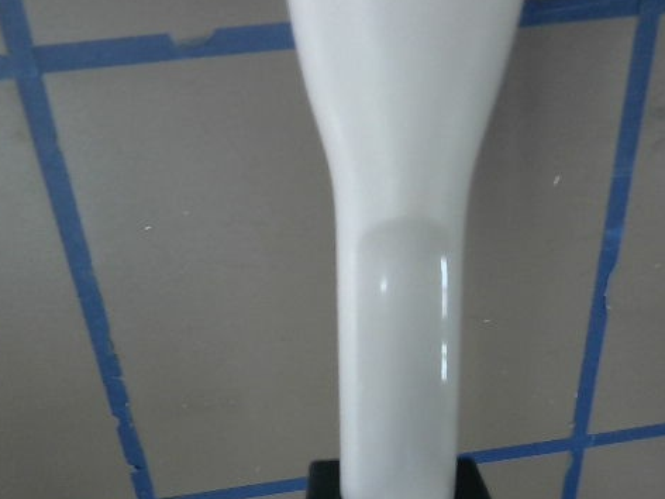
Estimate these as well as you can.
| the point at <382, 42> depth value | 10.2 cm |
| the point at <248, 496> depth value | 36.5 cm |
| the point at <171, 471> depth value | 34.9 cm |
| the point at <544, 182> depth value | 29.5 cm |
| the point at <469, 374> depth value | 34.2 cm |
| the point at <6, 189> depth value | 26.7 cm |
